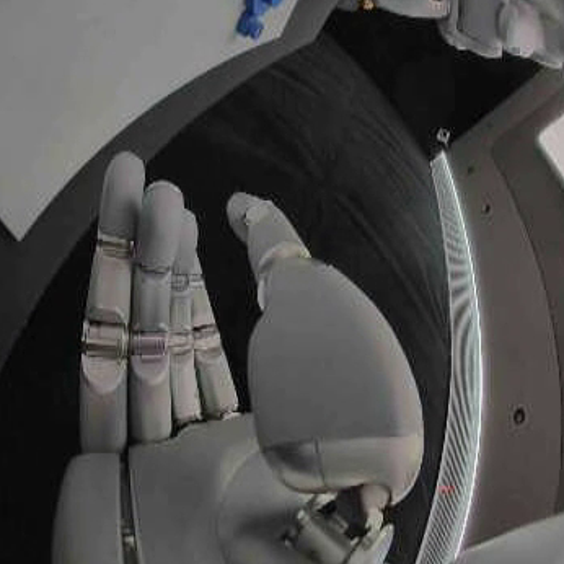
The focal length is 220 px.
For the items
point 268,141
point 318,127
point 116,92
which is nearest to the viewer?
point 116,92

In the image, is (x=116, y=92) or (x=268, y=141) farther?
(x=268, y=141)

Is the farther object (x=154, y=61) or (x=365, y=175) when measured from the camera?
(x=365, y=175)

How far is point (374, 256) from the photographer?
40.23 inches

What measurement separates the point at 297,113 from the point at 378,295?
0.785 m

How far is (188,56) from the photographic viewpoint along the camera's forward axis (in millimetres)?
129

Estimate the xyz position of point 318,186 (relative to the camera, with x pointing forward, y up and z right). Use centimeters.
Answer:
(89.9, 31.9, 16.1)

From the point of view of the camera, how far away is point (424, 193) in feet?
5.968

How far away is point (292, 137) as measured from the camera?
2.906 feet

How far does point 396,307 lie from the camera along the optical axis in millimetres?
1048

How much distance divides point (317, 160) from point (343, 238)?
0.307 m

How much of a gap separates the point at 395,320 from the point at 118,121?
1152 millimetres

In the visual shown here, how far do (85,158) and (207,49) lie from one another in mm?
132

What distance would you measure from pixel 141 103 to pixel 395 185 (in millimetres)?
1649

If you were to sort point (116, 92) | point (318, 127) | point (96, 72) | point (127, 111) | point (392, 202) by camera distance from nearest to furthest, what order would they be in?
point (96, 72)
point (116, 92)
point (127, 111)
point (318, 127)
point (392, 202)

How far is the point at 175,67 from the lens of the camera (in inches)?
4.87

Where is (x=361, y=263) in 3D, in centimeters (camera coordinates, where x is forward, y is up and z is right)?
(94.9, 6.6, 35.0)

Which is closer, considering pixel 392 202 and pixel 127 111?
pixel 127 111

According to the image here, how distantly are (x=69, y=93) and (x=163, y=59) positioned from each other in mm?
75

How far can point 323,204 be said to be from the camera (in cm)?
89.0

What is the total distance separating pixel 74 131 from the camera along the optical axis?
70 mm

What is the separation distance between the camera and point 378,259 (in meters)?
1.043

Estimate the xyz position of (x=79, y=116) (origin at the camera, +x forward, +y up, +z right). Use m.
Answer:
(0.069, 0.072, -0.101)
